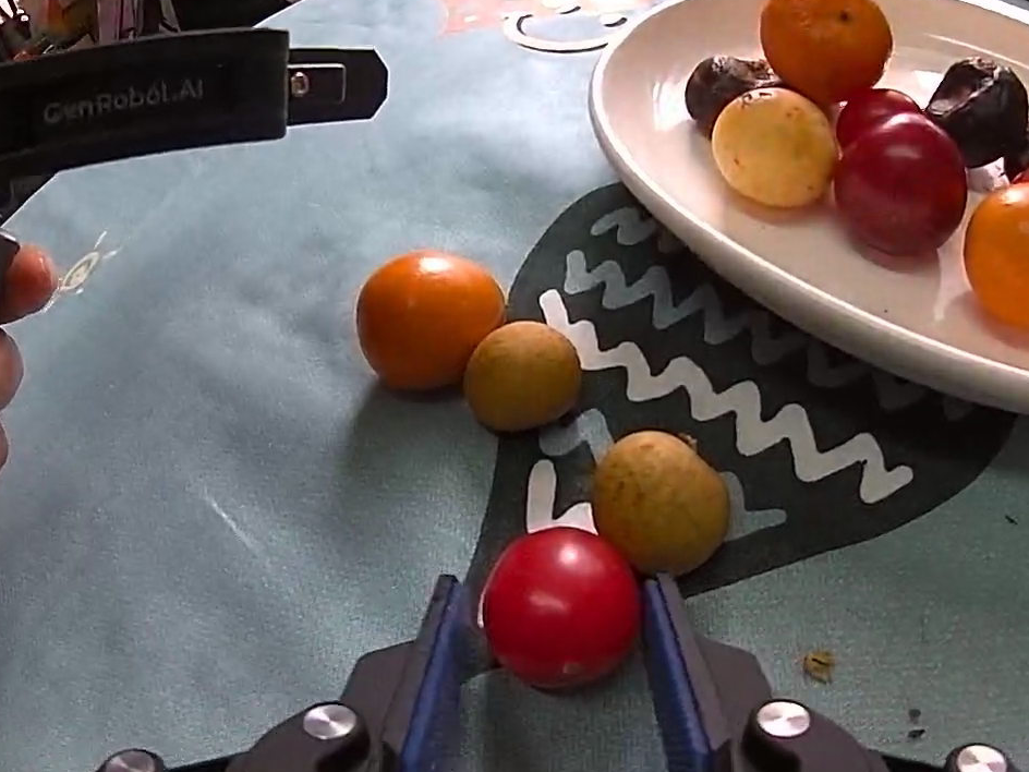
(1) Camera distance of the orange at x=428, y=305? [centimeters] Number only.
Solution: 15.6
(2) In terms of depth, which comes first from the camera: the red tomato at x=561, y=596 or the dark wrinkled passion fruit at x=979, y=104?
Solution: red tomato
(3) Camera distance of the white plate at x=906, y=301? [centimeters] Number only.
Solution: 16.0
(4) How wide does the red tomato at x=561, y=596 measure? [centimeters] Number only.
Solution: 2.7
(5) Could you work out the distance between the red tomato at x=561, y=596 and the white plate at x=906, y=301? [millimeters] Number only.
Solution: 123
